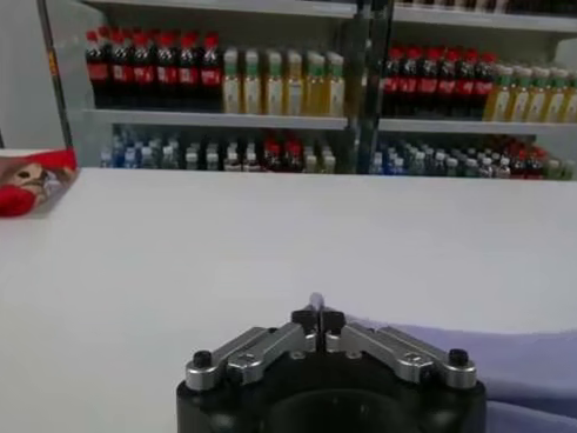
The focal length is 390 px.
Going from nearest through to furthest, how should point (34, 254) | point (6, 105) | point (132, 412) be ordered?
point (132, 412)
point (34, 254)
point (6, 105)

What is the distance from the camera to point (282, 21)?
153.9cm

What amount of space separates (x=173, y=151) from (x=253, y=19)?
0.61 meters

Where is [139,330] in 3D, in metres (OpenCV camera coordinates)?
(-0.115, 0.087, 0.297)

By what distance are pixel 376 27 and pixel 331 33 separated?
0.43 metres

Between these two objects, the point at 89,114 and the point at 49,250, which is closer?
the point at 49,250

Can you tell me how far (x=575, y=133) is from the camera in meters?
1.48

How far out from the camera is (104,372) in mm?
261

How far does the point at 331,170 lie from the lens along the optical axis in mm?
1466

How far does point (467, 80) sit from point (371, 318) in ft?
4.38

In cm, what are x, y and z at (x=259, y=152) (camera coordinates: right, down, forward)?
(-11.3, -24.7, 150.8)

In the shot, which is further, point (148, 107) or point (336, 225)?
point (148, 107)

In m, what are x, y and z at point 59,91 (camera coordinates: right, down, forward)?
(-0.688, -0.375, 1.170)

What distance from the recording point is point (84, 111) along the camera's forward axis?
4.219ft

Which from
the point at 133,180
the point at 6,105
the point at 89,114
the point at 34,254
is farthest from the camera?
the point at 6,105

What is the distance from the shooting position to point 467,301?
13.92 inches

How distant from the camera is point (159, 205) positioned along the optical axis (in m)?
0.49

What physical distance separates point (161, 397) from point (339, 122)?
4.055 ft

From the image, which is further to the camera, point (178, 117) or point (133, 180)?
point (178, 117)

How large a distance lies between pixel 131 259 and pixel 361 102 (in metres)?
1.07

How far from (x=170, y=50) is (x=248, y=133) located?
0.43 metres

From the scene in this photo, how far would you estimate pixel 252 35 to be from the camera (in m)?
1.55

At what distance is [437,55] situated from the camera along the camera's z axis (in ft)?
4.49
